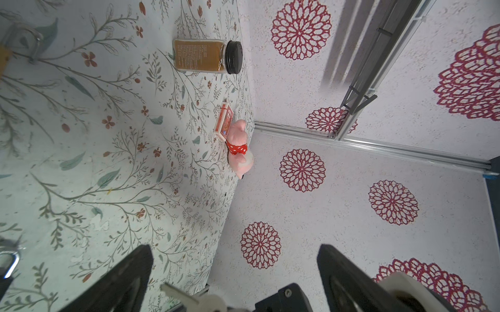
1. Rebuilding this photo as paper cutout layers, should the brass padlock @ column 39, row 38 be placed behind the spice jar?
no
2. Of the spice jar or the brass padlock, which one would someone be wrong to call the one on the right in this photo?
the brass padlock
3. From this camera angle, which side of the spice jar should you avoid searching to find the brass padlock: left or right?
right
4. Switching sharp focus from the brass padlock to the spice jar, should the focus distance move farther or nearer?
farther
